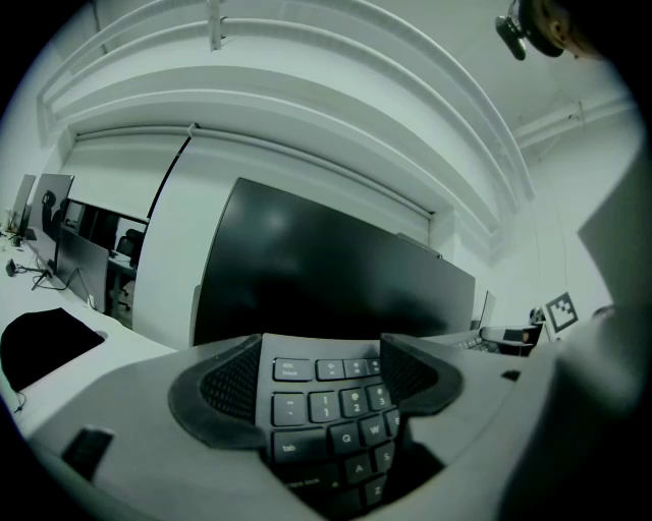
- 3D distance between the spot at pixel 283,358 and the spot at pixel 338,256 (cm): 11.5
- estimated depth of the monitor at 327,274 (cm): 16.1
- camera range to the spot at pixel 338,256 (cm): 16.7
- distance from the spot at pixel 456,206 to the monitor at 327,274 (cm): 133.4
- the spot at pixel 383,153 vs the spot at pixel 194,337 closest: spot at pixel 194,337
